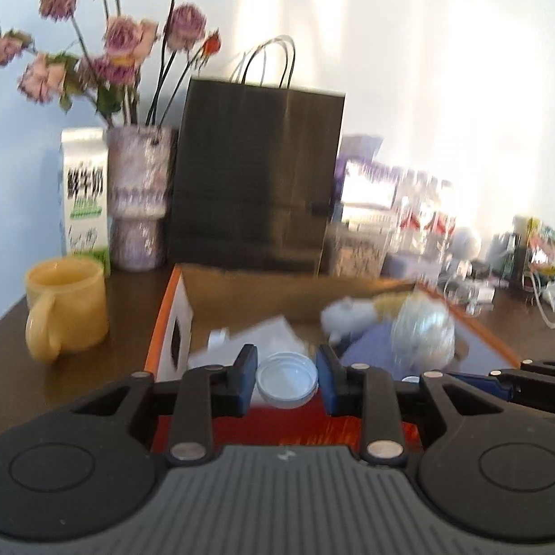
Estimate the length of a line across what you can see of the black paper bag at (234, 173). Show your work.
Physical span: about 25.6 cm
Edges: (175, 166), (334, 187)
Apparent span = sqrt((334 - 175)^2 + (187 - 166)^2) = 160 px
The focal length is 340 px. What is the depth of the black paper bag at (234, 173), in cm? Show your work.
Distance from the camera = focal length * physical span / apparent span = 340 * 25.6 / 160 = 54.4 cm
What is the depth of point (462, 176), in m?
0.687
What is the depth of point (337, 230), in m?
0.558
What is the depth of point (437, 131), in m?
0.641
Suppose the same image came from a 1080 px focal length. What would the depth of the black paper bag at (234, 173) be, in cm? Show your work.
Distance from the camera = focal length * physical span / apparent span = 1080 * 25.6 / 160 = 172.8 cm
